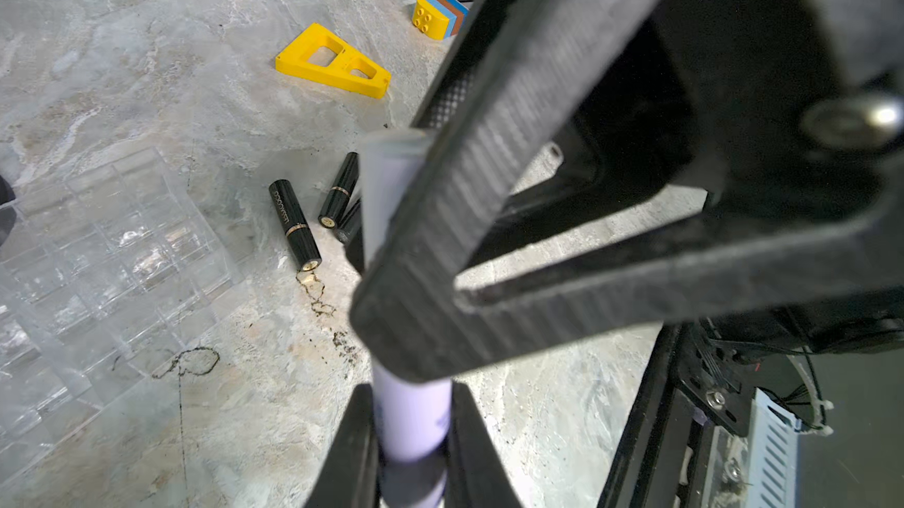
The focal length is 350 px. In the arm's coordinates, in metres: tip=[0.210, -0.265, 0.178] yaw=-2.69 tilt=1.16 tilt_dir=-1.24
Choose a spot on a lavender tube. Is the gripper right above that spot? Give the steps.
Lavender tube: at (412, 429)
Going straight down, the gripper lands at: (410, 400)
Gap right in the image ≈ -0.008 m
Gap up in the image ≈ -0.010 m
Image right, in the arm's axes = (cos(yaw), sin(yaw)) = (cos(-2.69), sin(-2.69)) = (-0.900, -0.436)
Image up, in the arm's axes = (-sin(yaw), cos(yaw)) = (0.436, -0.900)
Move = gap right × image right + gap up × image up = -0.008 × (-0.900, -0.436) + (-0.010) × (0.436, -0.900) = (0.003, 0.012) m
New position = tip + move = (0.210, -0.265) + (0.003, 0.012) = (0.213, -0.253) m
Length of the move = √(0.003² + 0.012²) = 0.012 m
Lined up (within 0.02 m)? 0.012 < 0.02, so yes
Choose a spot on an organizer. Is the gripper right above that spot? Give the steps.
Organizer: at (80, 236)
Going straight down, the gripper lands at: (410, 400)
Gap right in the image ≈ -0.210 m
Gap up in the image ≈ 0.125 m
Image right, in the arm's axes = (cos(yaw), sin(yaw)) = (cos(-2.69), sin(-2.69)) = (-0.900, -0.436)
Image up, in the arm's axes = (-sin(yaw), cos(yaw)) = (0.436, -0.900)
Move = gap right × image right + gap up × image up = -0.210 × (-0.900, -0.436) + 0.125 × (0.436, -0.900) = (0.243, -0.021) m
New position = tip + move = (0.210, -0.265) + (0.243, -0.021) = (0.453, -0.286) m
Length of the move = √(0.243² + (-0.021)²) = 0.244 m
Lined up (within 0.02 m)? 0.244 ≥ 0.02, so no
